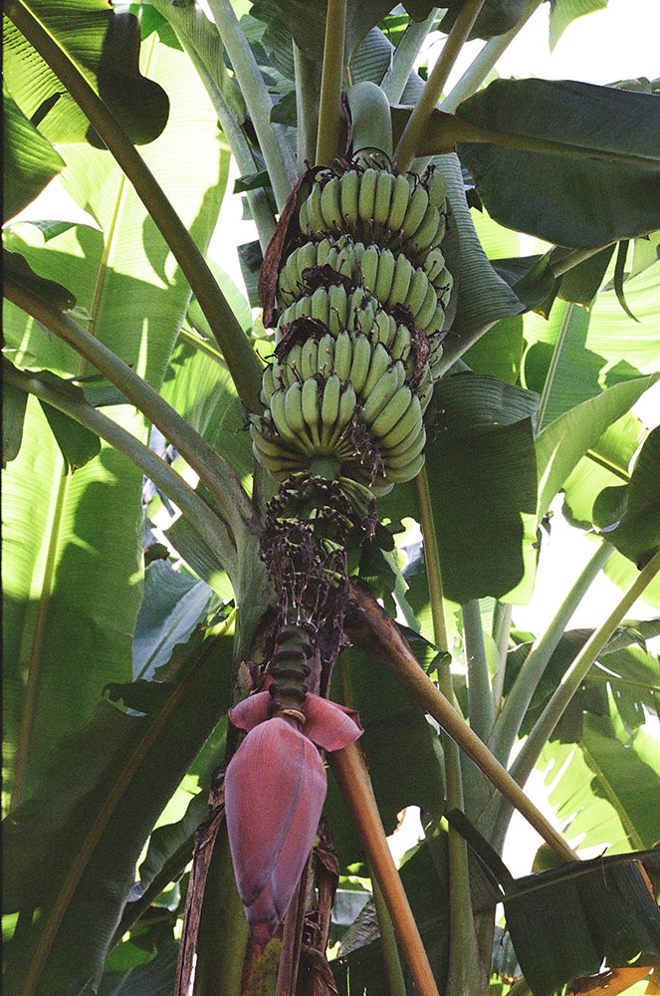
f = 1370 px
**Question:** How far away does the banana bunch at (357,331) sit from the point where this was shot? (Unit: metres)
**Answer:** Approximately 2.105 m.

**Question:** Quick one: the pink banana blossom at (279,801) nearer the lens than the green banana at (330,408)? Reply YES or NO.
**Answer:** YES

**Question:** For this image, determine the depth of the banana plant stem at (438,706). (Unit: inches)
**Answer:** Roughly 82.7 in.

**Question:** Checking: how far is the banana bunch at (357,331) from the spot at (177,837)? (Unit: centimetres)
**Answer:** Just about 109.2 cm.

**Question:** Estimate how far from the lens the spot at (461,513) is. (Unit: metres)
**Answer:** About 2.709 m from the camera.

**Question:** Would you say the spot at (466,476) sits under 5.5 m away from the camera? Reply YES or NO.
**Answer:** YES

